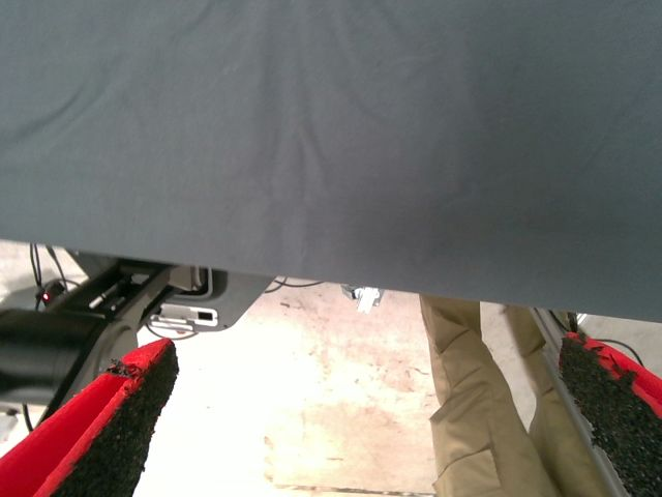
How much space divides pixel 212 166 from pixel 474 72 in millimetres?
141

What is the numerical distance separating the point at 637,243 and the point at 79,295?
74.2 centimetres

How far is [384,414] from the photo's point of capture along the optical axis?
1774mm

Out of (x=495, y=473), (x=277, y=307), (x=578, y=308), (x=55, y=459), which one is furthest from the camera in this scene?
(x=277, y=307)

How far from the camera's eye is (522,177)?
0.21 metres

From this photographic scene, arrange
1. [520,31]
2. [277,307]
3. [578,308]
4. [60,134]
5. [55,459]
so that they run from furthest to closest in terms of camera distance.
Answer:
[277,307] → [578,308] → [60,134] → [520,31] → [55,459]

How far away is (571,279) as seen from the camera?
0.814ft

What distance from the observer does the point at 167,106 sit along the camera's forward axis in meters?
0.20

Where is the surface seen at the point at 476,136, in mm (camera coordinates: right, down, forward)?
(71, -55, 202)

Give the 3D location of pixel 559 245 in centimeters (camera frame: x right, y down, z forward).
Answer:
(13.3, 0.1, 23.6)

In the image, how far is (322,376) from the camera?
1.64 m

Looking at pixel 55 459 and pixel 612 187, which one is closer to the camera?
pixel 55 459

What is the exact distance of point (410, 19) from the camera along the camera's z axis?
0.578ft

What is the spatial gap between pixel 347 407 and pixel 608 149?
5.684 feet

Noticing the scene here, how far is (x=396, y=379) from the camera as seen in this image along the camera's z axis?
1647 millimetres

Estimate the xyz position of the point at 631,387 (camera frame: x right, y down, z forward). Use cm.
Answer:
(5.8, 2.8, 7.8)

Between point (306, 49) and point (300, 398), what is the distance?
1723mm

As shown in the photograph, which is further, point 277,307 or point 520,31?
point 277,307

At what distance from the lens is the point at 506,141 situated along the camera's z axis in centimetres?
20.3

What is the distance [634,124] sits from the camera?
197 millimetres

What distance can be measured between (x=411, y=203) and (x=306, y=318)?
50.84 inches

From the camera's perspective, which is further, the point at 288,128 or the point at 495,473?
the point at 495,473

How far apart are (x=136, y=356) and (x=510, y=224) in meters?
0.21
